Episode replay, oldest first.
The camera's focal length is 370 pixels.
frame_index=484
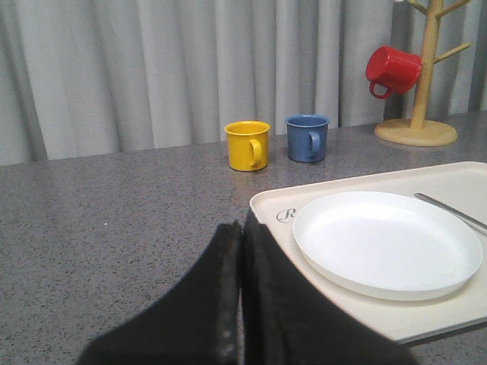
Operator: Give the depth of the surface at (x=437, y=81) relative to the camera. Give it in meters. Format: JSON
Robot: {"answer_m": 0.846}
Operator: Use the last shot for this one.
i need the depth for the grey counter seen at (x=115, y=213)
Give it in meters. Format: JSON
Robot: {"answer_m": 0.515}
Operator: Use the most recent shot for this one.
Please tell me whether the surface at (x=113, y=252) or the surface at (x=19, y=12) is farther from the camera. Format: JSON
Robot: {"answer": "surface at (x=19, y=12)"}
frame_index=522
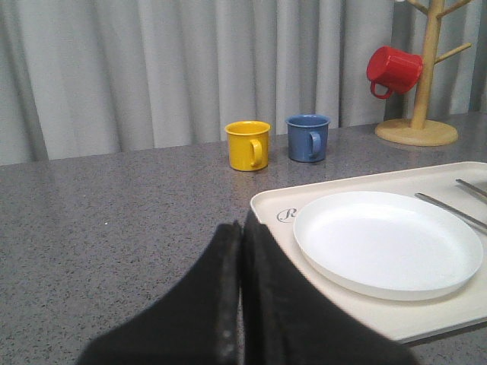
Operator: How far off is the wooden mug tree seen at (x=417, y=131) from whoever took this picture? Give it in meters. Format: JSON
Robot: {"answer_m": 0.758}
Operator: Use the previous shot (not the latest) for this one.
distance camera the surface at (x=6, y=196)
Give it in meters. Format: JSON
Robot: {"answer_m": 0.582}
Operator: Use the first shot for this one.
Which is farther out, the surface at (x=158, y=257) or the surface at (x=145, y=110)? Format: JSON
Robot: {"answer": "surface at (x=145, y=110)"}
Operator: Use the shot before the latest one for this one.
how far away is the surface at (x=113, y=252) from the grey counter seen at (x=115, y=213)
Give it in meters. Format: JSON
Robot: {"answer_m": 0.097}
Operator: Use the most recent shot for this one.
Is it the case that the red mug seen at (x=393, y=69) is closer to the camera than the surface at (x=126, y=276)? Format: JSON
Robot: {"answer": false}
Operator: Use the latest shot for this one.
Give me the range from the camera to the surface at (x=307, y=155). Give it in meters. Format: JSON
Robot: {"answer_m": 0.655}
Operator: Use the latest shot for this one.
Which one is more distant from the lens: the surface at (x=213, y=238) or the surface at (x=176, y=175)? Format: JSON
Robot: {"answer": "surface at (x=176, y=175)"}
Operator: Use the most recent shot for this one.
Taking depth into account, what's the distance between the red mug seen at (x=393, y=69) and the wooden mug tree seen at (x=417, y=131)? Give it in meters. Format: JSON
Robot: {"answer_m": 0.150}
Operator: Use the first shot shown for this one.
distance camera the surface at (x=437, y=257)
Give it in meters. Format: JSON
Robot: {"answer_m": 0.386}
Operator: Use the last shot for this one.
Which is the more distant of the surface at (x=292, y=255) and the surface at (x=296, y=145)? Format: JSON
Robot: {"answer": "surface at (x=296, y=145)"}
